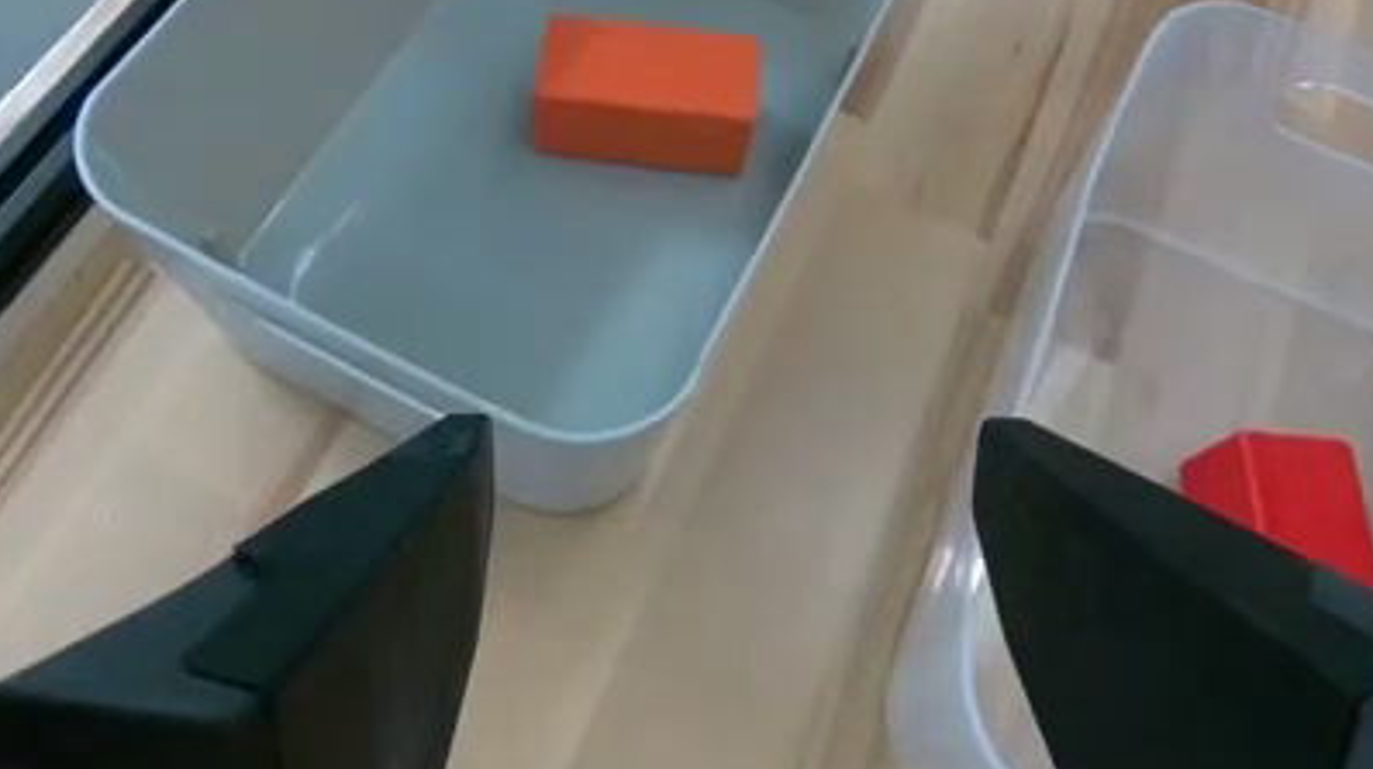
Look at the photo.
The arm sets a ruler down so it separates the orange block seen at 646,94 from the red block seen at 1278,491. Which side of the ruler is the orange block seen at 646,94 on in the image, right or left?
Left.
Splitting the picture with one vertical line so the red block seen at 1278,491 and the orange block seen at 646,94 land on different sides, which side gets the orange block seen at 646,94: left or right?
Left.
